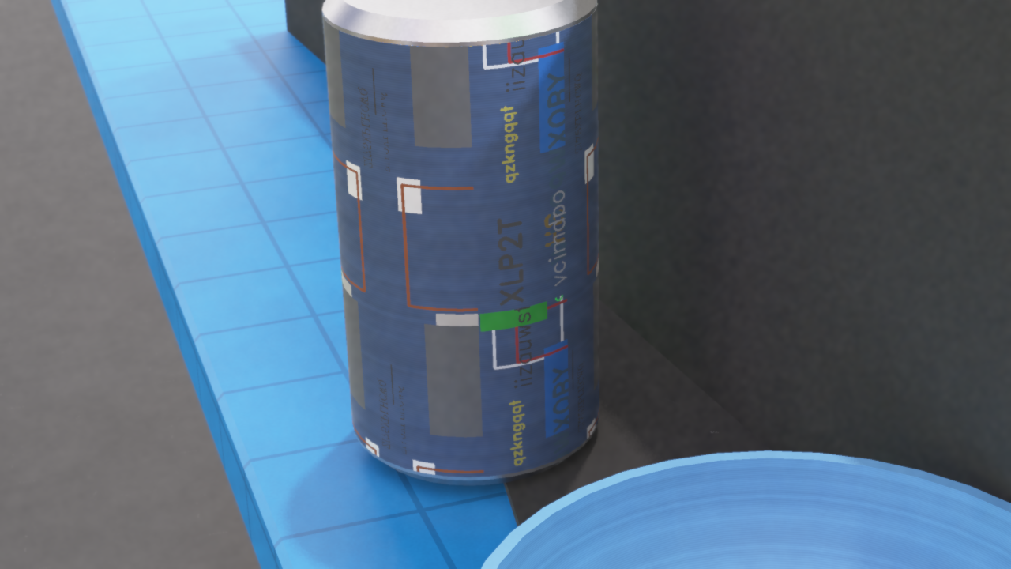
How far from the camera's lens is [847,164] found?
15.50 inches

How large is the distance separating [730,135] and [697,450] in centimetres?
8.3

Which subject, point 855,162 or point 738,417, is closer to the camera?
point 855,162

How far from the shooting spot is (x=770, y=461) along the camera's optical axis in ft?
1.230

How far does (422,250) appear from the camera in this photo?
411 mm

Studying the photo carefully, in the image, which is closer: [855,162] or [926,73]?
[926,73]

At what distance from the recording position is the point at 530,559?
13.83 inches

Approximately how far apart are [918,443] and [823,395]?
0.039 metres

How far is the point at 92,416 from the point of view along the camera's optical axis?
2.336 meters

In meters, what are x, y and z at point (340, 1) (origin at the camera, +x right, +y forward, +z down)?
(-0.039, 0.408, -0.066)

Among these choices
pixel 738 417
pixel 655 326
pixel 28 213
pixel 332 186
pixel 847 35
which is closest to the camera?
pixel 847 35

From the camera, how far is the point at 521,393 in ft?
1.407

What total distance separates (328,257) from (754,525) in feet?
0.792

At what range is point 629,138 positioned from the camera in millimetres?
497

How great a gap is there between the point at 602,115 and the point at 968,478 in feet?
0.590

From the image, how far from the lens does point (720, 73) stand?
44.0 cm

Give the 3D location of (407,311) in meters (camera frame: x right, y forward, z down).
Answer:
(-0.024, 0.420, 0.007)
